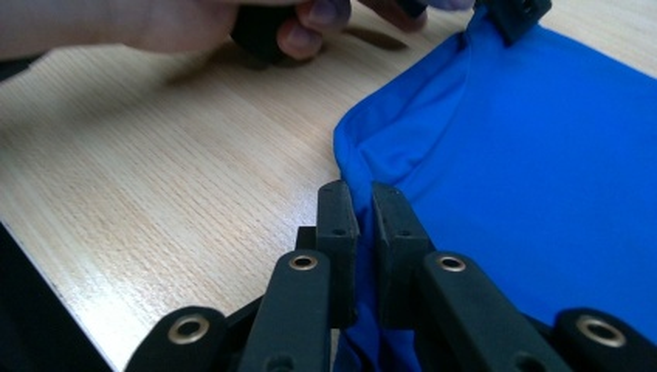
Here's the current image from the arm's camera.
Find the cloth and give the pixel.
(543, 155)
I need to know: is the spot at (44, 143) nearer the camera than the spot at (172, 67) is? Return a boolean.
True
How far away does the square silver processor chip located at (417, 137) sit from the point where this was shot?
Not in view
